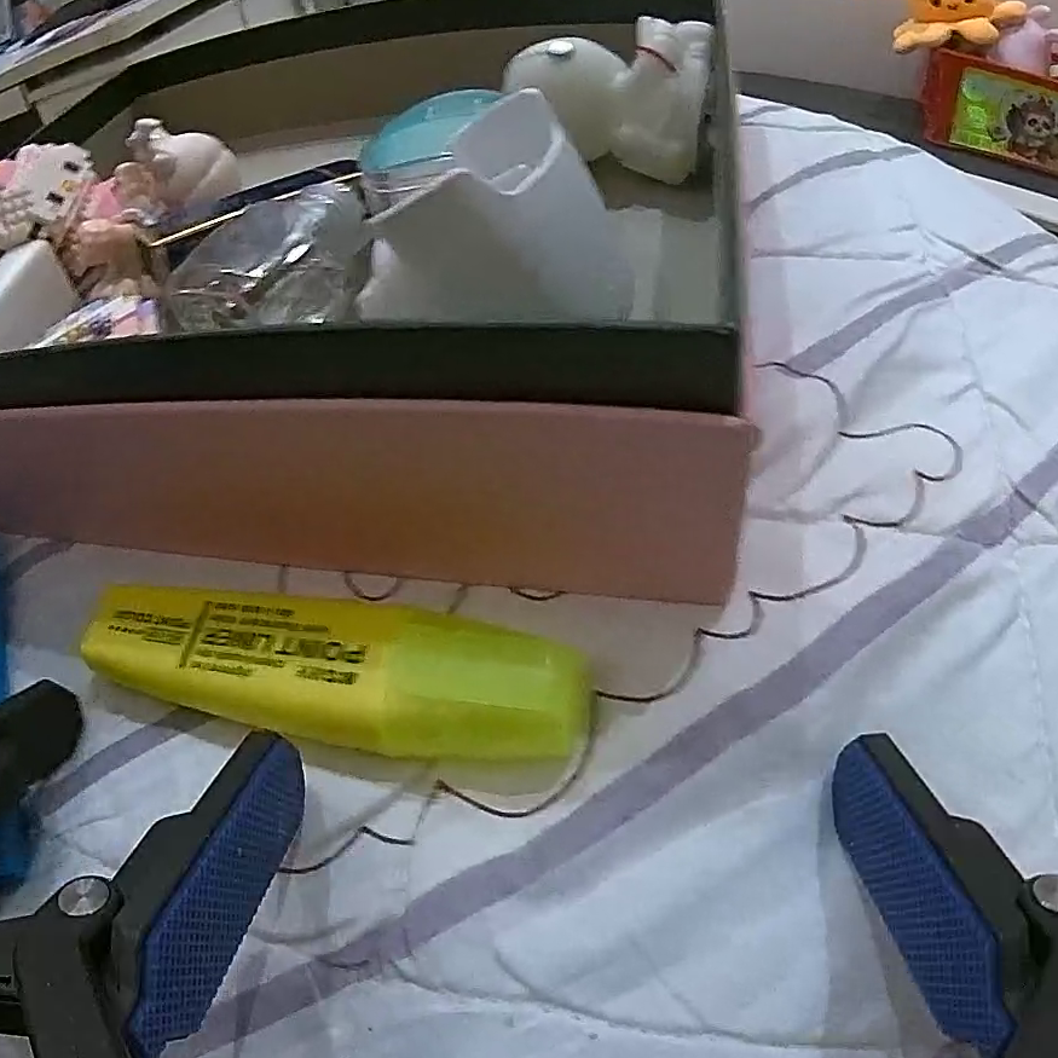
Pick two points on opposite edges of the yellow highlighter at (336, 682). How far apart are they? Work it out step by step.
Physical span ≈ 2.5 cm
Edges: (326, 747), (350, 600)
Apparent span = √((350 − 326)² + (747 − 600)²) = 149 px
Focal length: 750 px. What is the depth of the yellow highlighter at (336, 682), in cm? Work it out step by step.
Distance from the camera = focal length × physical span ÷ apparent span = 750 × 2.5 ÷ 149 = 12.6 cm
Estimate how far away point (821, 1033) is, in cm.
8.5
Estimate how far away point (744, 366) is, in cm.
9.3
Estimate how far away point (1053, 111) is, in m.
0.75
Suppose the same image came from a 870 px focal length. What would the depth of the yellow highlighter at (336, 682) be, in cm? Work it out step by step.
Distance from the camera = focal length × physical span ÷ apparent span = 870 × 2.5 ÷ 149 = 14.6 cm
